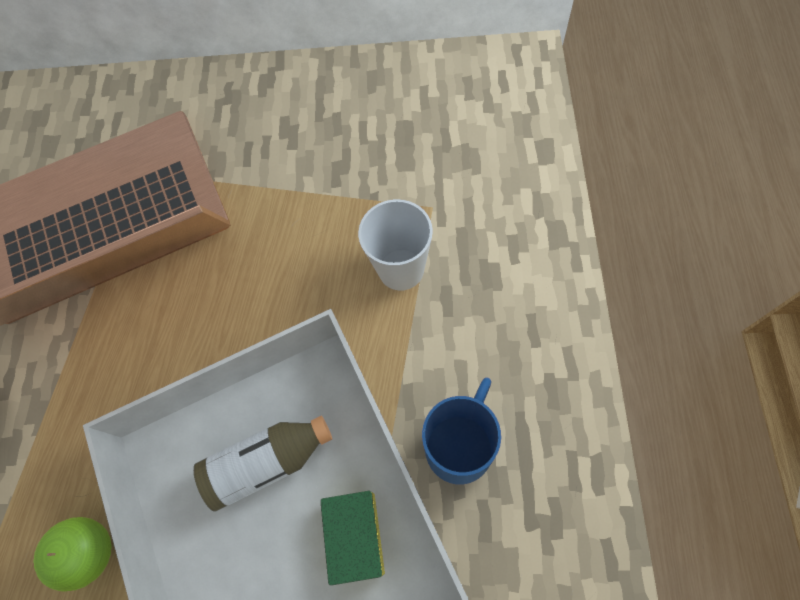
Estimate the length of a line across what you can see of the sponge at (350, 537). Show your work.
Physical span: about 5.8 cm
Endpoints: (324, 541), (379, 534)
Apparent span = sqrt((379 - 324)^2 + (541 - 534)^2) = 55 px
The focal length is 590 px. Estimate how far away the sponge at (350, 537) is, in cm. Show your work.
Distance from the camera = focal length * physical span / apparent span = 590 * 5.8 / 55 = 62.2 cm
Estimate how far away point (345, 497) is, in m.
0.634
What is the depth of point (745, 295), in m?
1.607
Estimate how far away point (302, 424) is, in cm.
66.5
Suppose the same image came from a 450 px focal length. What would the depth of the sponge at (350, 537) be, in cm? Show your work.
Distance from the camera = focal length * physical span / apparent span = 450 * 5.8 / 55 = 47.5 cm
